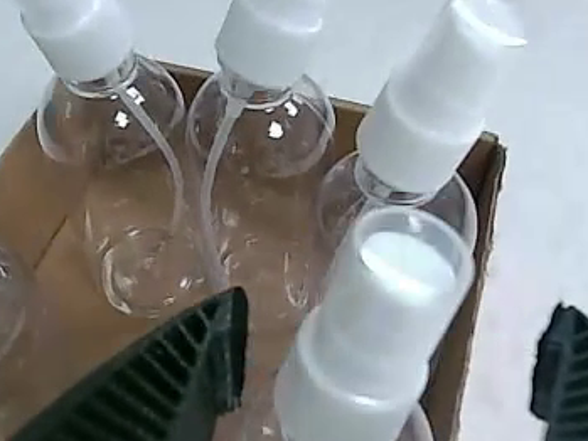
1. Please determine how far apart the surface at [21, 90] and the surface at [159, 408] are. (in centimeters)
30.7 cm.
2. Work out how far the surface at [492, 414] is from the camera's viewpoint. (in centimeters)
26.6 cm.
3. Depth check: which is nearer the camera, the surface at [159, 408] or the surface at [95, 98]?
The surface at [159, 408].
